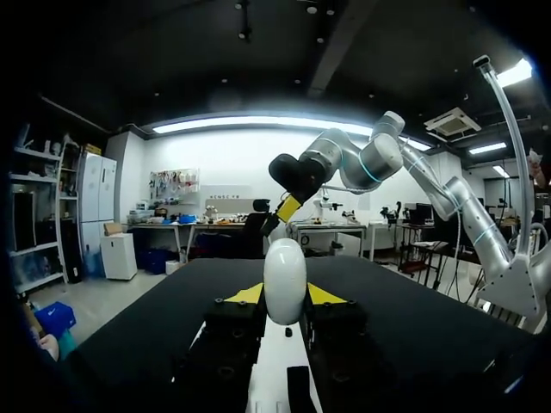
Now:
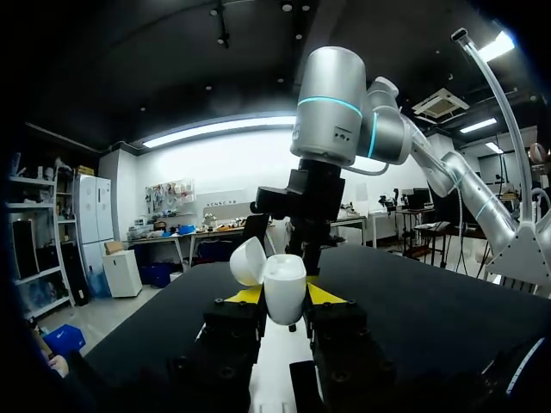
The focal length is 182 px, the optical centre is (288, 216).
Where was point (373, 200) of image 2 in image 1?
[375, 210]
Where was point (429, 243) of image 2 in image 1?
[425, 260]
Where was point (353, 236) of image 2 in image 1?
[351, 243]
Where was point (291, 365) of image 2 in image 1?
[288, 368]
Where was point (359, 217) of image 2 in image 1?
[359, 226]
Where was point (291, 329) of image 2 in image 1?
[287, 334]
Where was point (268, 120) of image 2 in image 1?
[280, 120]
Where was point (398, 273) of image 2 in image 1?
[392, 289]
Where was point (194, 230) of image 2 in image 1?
[194, 220]
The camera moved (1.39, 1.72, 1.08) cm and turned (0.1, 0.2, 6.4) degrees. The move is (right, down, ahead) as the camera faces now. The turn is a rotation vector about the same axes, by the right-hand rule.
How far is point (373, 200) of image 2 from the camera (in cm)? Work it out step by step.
Match in image 1: (375, 210)
Lens distortion: too large to triangulate
Depth by eye ≈ 326.0 cm
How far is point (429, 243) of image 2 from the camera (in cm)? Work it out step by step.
Match in image 1: (425, 260)
Lens distortion: too large to triangulate
Depth by eye ≈ 246.2 cm
